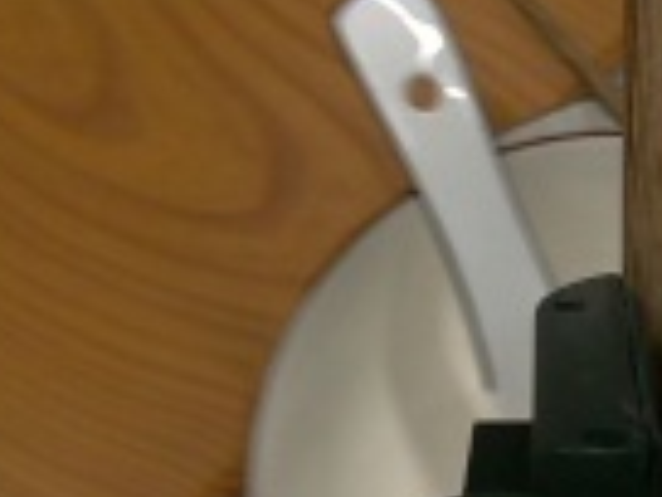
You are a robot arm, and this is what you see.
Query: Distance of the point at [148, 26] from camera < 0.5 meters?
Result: Yes.
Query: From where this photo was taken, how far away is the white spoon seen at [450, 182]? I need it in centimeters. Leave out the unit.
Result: 17.4
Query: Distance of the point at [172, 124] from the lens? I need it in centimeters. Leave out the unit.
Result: 28.4
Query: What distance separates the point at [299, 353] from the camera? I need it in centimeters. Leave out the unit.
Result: 17.0
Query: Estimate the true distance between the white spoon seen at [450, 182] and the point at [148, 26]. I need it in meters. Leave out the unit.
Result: 0.149
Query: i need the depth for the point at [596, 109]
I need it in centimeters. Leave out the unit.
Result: 23.1
